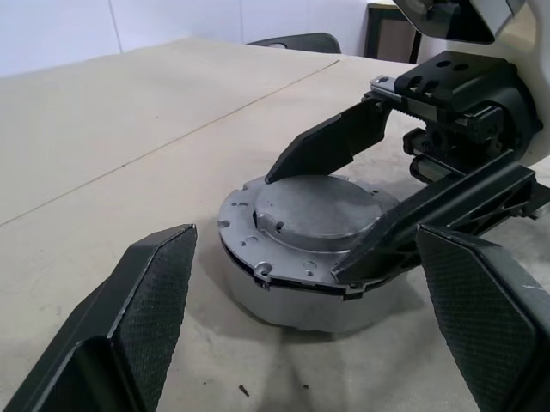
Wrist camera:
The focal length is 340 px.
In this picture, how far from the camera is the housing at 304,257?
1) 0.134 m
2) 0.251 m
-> 1)
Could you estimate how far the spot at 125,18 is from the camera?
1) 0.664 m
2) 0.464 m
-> 1)
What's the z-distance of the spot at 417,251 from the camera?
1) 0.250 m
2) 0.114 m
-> 2)
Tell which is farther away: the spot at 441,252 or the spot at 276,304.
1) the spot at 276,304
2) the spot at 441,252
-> 1)
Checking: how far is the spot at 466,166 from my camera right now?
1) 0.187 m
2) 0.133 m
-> 2)
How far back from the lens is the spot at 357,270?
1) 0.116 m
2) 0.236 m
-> 1)
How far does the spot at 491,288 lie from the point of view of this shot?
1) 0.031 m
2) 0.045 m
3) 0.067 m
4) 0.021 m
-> 3)
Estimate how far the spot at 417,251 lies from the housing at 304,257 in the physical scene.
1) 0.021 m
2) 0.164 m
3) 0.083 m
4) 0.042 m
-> 4)
